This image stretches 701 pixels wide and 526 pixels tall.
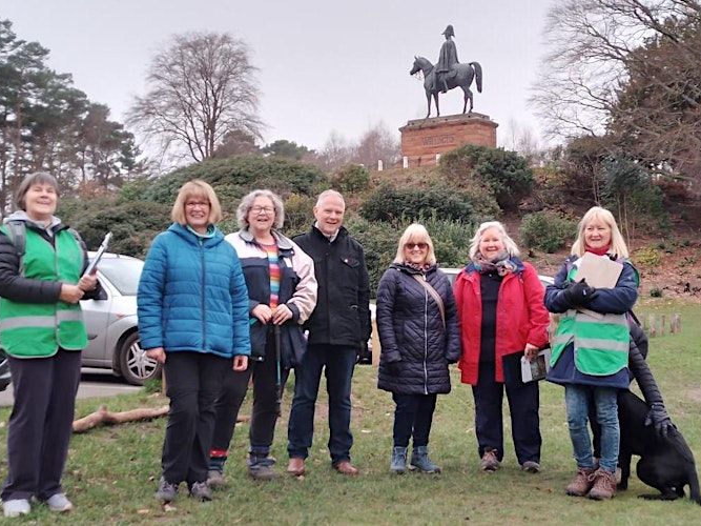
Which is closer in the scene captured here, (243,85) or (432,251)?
(432,251)

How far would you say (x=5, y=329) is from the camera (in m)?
4.48

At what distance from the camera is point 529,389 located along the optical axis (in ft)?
19.2

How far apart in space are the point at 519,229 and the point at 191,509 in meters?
26.1

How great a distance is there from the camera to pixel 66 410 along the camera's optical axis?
470 cm

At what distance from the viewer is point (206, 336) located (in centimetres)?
477

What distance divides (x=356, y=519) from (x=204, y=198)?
209 cm

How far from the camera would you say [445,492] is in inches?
209

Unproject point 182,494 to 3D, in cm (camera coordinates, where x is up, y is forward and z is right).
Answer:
(-141, 500, -102)

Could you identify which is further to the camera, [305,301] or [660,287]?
[660,287]

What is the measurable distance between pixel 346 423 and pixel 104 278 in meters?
5.04

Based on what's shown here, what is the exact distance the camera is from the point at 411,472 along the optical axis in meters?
5.84

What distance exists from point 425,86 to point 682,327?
66.3 feet

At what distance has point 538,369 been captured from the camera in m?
5.71

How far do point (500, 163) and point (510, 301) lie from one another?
88.2ft

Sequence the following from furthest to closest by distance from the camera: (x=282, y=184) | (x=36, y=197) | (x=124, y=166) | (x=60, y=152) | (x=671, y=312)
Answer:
(x=124, y=166)
(x=60, y=152)
(x=282, y=184)
(x=671, y=312)
(x=36, y=197)

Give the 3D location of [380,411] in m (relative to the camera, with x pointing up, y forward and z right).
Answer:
(-1.54, 8.40, 0.32)

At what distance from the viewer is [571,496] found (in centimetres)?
516

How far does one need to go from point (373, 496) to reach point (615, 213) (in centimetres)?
2918

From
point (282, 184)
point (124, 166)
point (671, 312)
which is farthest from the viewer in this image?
point (124, 166)

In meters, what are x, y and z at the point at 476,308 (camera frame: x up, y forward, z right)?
(-0.34, 5.92, 0.93)

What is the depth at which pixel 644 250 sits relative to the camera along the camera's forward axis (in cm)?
2823
